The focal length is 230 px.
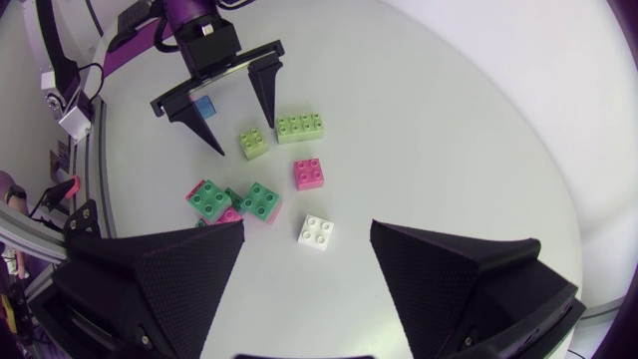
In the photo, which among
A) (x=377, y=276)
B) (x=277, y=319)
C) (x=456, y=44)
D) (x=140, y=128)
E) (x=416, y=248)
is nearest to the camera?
(x=416, y=248)

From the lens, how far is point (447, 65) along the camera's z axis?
44.7cm

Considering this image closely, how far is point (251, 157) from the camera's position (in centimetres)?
28.9

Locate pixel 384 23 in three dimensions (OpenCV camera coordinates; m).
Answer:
(0.206, -0.404, 0.519)

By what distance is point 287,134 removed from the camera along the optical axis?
0.29 metres

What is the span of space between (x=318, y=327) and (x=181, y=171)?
0.27 m

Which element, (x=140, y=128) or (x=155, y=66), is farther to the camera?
(x=155, y=66)

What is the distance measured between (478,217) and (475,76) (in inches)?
15.85

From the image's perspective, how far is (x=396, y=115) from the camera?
348 mm

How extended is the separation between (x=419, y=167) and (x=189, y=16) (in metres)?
0.34

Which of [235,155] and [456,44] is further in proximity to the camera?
[456,44]

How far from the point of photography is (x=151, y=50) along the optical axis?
17.17 inches

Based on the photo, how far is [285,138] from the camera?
29.8 cm

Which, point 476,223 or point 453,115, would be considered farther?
point 453,115

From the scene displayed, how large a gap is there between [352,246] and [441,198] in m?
0.15

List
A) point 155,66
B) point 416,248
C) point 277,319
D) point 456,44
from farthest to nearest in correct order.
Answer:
point 456,44, point 155,66, point 277,319, point 416,248

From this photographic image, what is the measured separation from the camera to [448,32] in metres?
0.49

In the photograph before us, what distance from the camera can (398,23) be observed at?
0.53 metres

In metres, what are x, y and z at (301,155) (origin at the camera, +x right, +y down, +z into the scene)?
(-0.012, -0.017, 0.304)

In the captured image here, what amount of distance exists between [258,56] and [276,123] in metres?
0.11

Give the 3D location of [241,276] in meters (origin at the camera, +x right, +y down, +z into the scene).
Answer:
(-0.078, 0.123, 0.227)

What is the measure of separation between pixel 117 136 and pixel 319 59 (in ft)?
1.38

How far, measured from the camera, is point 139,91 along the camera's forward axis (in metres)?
0.36
